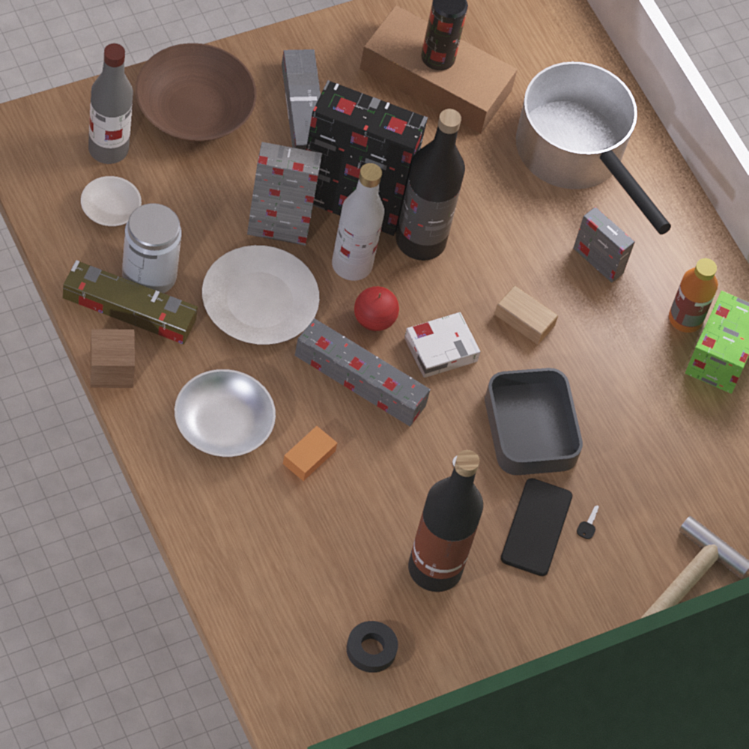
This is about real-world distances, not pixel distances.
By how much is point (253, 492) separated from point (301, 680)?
0.290 m

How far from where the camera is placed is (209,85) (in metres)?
4.155

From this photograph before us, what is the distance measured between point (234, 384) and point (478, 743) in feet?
2.159

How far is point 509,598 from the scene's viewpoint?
376.8 centimetres

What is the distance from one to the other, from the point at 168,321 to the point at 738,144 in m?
0.882

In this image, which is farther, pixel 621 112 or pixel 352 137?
pixel 621 112

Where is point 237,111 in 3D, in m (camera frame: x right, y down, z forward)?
(-0.205, -0.393, 4.121)

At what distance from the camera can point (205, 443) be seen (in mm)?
3828

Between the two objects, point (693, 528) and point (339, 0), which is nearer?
point (693, 528)

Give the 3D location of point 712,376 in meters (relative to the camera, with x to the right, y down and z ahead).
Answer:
(0.488, 0.003, 3.970)

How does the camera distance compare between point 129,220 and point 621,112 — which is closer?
point 129,220

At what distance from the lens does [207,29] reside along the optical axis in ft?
17.658

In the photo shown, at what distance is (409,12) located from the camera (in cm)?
420.7

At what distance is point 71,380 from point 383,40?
107.6 cm

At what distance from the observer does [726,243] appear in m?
4.123

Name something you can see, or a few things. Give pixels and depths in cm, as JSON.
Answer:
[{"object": "box", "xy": [438, 90], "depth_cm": 414.7}]

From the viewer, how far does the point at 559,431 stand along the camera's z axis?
391.3 cm

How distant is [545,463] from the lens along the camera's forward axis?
12.642 ft
